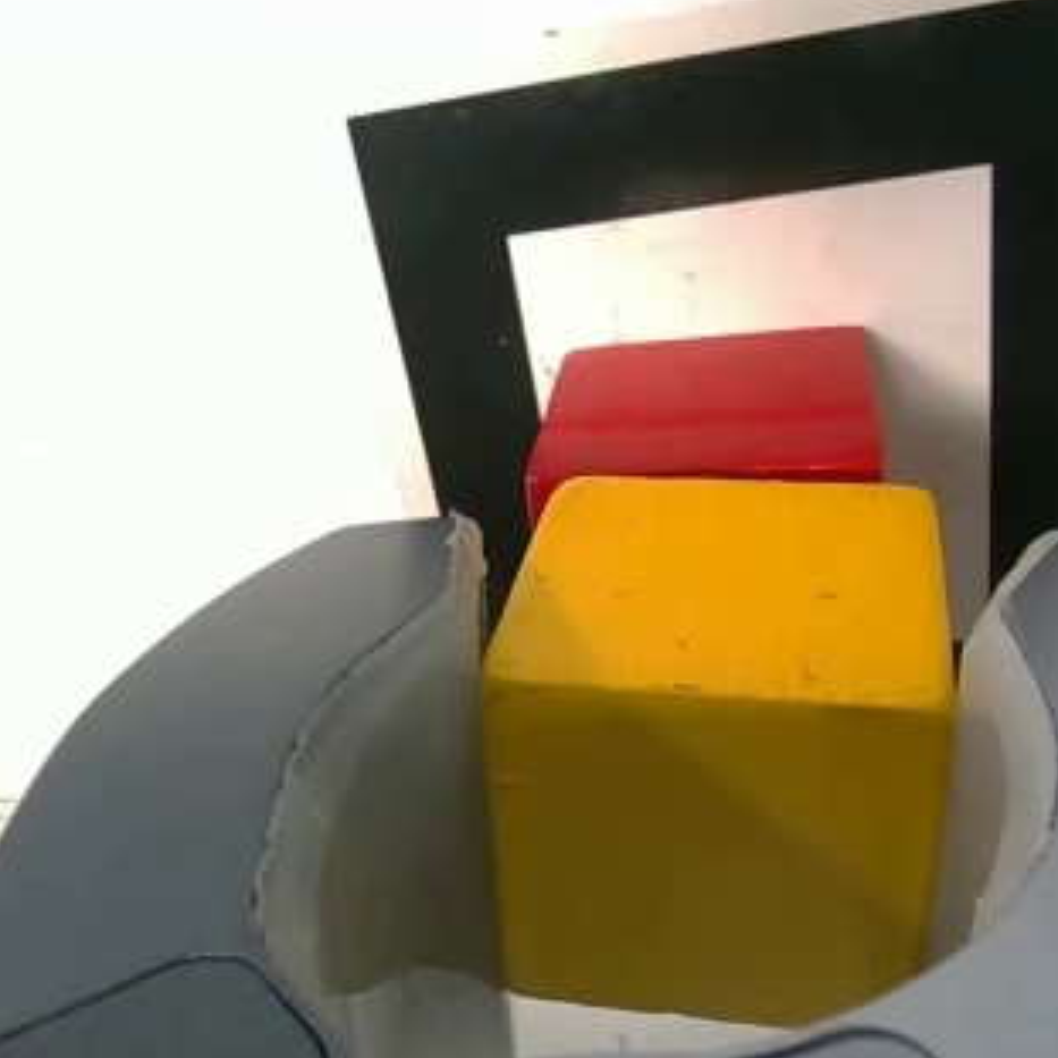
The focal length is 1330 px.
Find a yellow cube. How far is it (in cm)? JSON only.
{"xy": [726, 760], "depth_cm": 10.7}
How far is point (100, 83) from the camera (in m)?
0.175
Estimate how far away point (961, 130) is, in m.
0.160
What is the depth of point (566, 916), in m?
0.119
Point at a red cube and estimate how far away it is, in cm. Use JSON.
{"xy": [712, 409], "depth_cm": 15.7}
